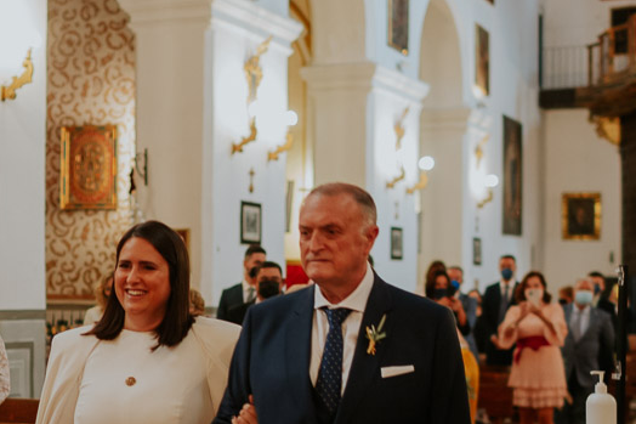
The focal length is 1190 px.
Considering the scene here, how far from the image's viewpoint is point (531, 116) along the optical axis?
89.6ft

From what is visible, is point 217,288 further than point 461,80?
No

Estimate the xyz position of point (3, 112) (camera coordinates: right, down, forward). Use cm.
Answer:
(-247, -79, 924)

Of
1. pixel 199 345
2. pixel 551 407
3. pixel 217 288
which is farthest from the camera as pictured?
pixel 217 288

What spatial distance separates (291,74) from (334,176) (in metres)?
5.11

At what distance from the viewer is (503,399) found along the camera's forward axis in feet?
34.7

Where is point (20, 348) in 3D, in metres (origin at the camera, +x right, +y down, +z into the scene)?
(-2.37, 1.08, 9.26)

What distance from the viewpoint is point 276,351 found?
3049mm

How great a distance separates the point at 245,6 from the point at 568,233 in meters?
16.2

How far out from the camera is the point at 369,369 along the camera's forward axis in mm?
2930

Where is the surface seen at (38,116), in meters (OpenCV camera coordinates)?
(-2.27, -0.79, 9.59)

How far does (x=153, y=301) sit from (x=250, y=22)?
1012 cm

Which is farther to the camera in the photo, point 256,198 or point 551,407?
point 256,198

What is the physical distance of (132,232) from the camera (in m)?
3.36

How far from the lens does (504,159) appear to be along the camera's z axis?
80.3 feet

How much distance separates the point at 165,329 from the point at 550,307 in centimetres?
717

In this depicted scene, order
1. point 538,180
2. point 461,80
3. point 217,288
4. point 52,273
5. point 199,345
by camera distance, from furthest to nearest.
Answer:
1. point 538,180
2. point 461,80
3. point 52,273
4. point 217,288
5. point 199,345

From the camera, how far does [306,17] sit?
835 inches

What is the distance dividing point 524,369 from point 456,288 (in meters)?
3.03

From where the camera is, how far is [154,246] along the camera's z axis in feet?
11.0

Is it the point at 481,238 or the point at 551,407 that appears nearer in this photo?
the point at 551,407

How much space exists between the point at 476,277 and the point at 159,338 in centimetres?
1920

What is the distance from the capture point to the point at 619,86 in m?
22.8
